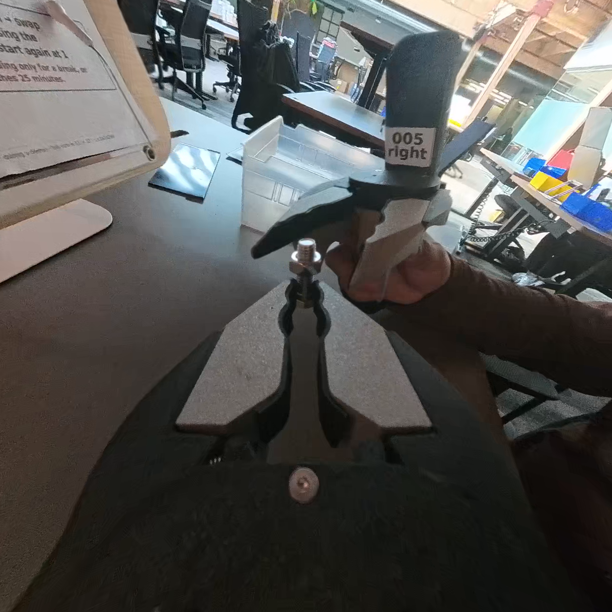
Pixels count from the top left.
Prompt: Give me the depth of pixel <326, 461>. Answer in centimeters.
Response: Close to 18.5 cm.

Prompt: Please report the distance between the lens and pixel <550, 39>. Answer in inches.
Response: Roughly 187.0 in from the viewpoint.

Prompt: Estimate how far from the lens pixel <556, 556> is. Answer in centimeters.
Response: It's roughly 23.8 cm from the lens.

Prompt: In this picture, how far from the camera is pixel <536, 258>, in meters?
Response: Around 2.402 m.

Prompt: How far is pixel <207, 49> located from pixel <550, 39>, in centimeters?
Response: Close to 631.1 cm.

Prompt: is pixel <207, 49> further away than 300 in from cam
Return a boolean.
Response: false

